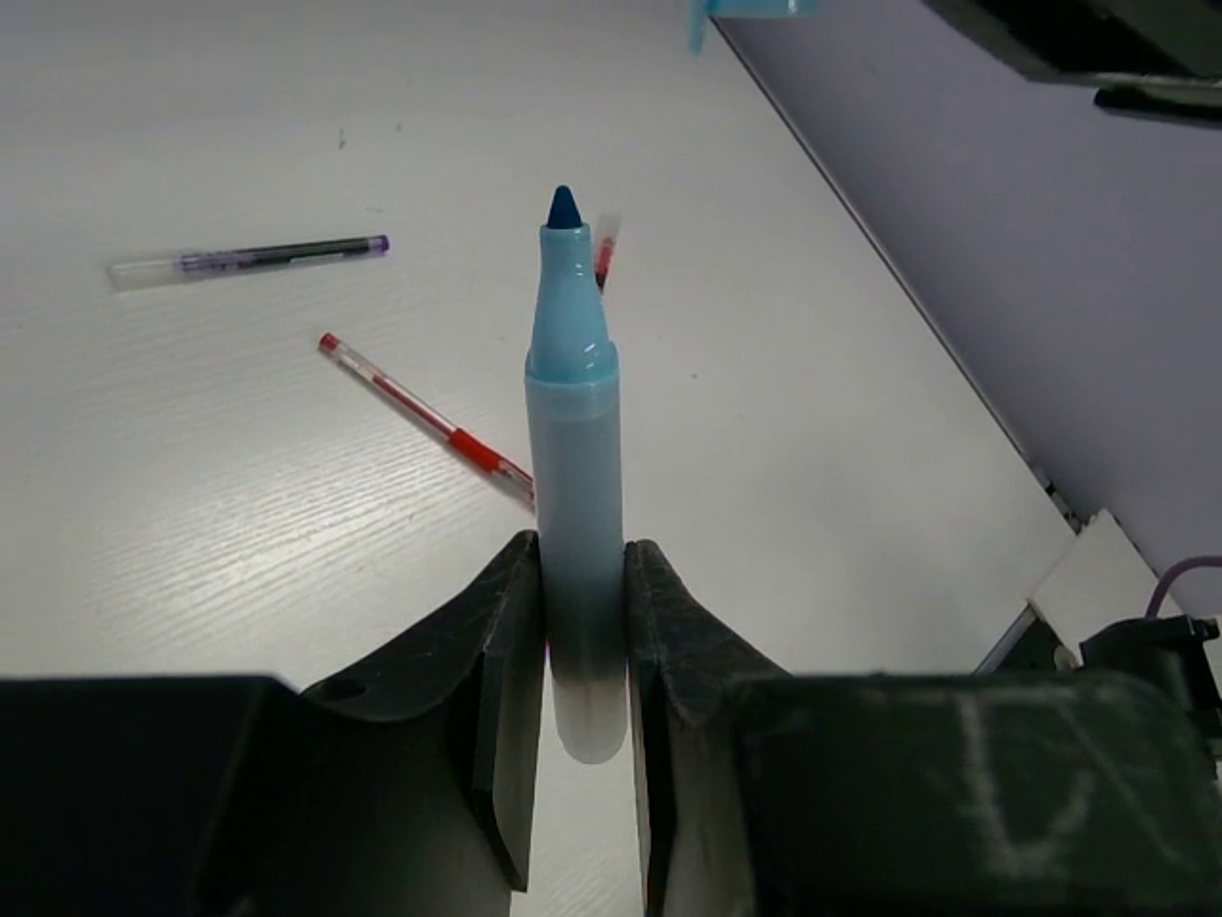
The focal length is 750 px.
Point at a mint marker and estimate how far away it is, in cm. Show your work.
Location: (569, 362)
Edges: (534, 477), (618, 474)
Size in pixels = sqrt((618 - 534)**2 + (477 - 474)**2) = 84 px
True size ~ 1.3 cm
Distance from the camera = focal length * true size / size in pixels = 750 * 1.3 / 84 = 11.6 cm
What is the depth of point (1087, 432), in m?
0.70
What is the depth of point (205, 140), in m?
0.41
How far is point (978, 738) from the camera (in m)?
0.03
